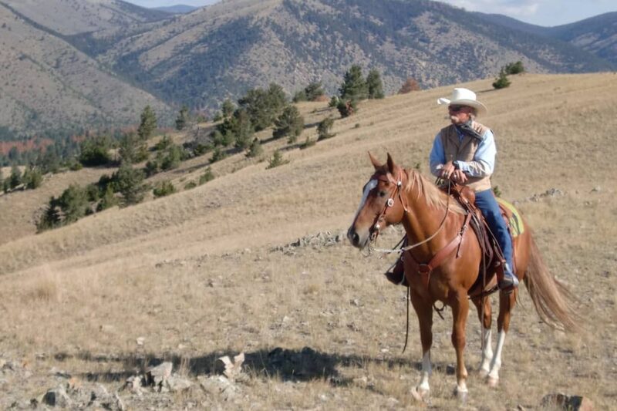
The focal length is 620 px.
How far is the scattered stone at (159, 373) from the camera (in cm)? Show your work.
Edges: (146, 373), (171, 373)
True size ~ 26.3 cm
Apparent size = 171 - 146 = 25 px
Depth = focal length * true size / apparent size = 620 * 26.3 / 25 = 652.2 cm
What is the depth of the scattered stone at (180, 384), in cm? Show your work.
Edges: (166, 383), (192, 383)
True size ~ 26.2 cm
Apparent size = 192 - 166 = 26 px
Depth = focal length * true size / apparent size = 620 * 26.2 / 26 = 624.8 cm
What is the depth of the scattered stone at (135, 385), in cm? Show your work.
Edges: (138, 374), (138, 394)
True size ~ 20.0 cm
Apparent size = 394 - 374 = 20 px
Depth = focal length * true size / apparent size = 620 * 20.0 / 20 = 620.0 cm
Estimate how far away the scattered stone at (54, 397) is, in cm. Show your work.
Edges: (41, 399), (71, 399)
True size ~ 27.3 cm
Apparent size = 71 - 41 = 30 px
Depth = focal length * true size / apparent size = 620 * 27.3 / 30 = 564.2 cm
